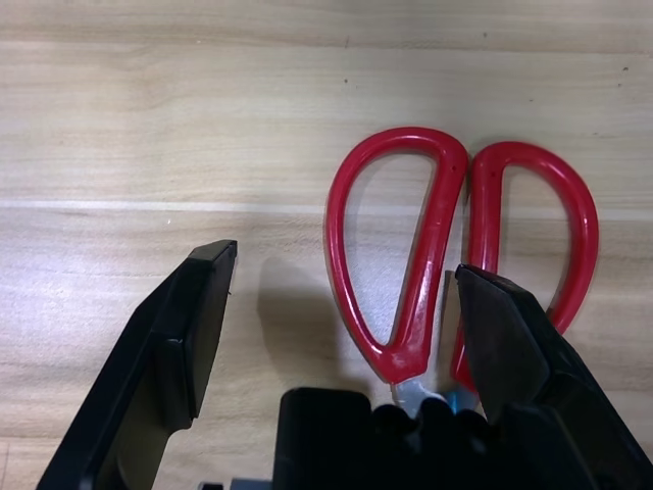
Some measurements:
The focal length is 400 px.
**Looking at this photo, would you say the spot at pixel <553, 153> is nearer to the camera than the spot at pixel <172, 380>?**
no

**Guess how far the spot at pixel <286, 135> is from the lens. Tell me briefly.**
Around 14.0cm.

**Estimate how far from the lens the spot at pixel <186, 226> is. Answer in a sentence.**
I'd estimate 13.6cm.

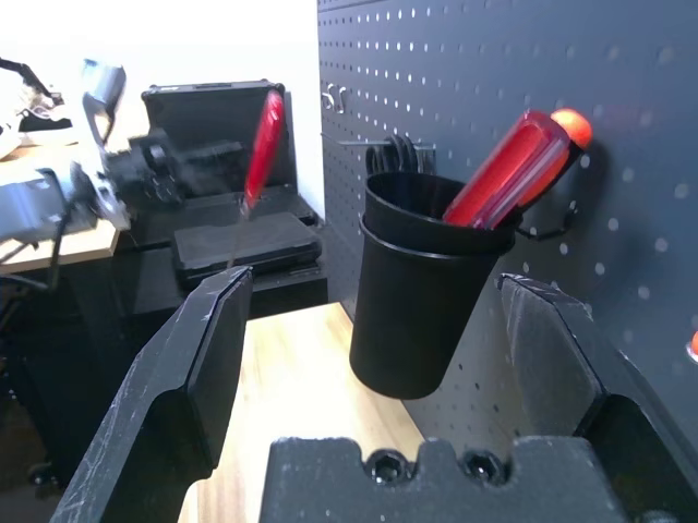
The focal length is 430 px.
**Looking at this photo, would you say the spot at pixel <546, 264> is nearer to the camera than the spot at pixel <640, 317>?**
no

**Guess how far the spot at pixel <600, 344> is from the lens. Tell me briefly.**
Around 8.8cm.

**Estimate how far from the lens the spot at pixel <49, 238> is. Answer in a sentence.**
I'd estimate 31.4cm.

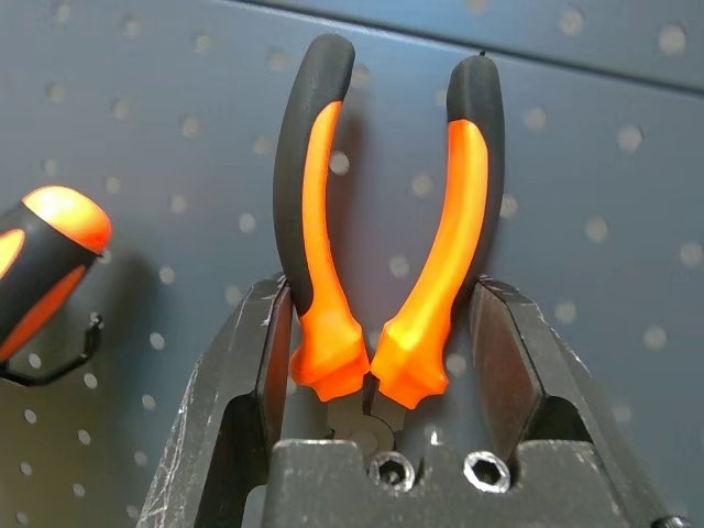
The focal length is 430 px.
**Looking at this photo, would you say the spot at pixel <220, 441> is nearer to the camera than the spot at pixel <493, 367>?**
yes

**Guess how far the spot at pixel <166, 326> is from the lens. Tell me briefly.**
Around 15.9cm.

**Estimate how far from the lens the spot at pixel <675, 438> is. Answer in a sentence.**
I'd estimate 12.7cm.

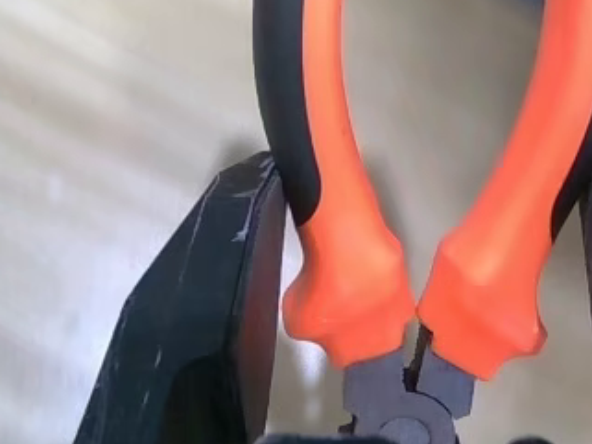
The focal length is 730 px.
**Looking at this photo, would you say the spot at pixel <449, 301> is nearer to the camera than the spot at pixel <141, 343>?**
no

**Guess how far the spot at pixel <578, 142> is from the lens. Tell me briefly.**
Around 10.7cm.

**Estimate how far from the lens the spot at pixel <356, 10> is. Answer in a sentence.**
I'd estimate 23.7cm.

